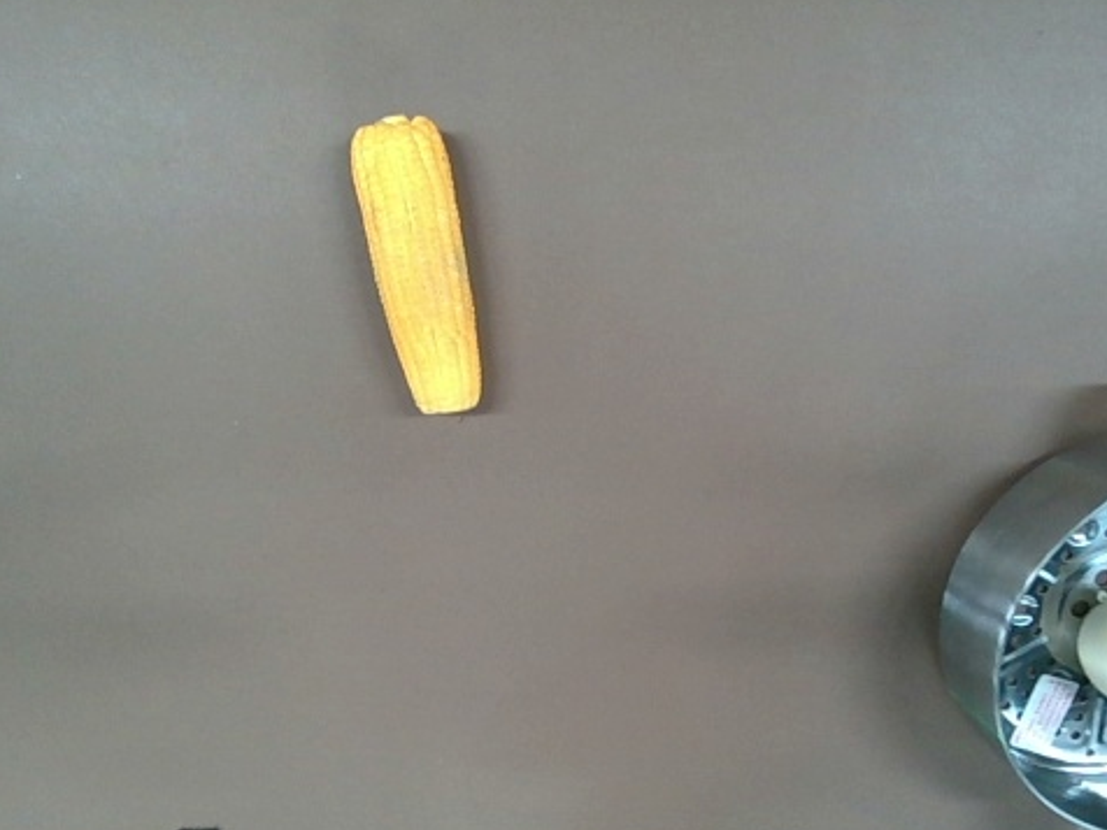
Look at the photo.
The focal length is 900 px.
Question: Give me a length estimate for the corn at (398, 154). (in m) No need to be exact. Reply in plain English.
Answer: close to 0.15 metres

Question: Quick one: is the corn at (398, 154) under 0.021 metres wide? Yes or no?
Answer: no

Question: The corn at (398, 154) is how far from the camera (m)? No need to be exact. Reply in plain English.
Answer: Somewhere near 0.45 metres.

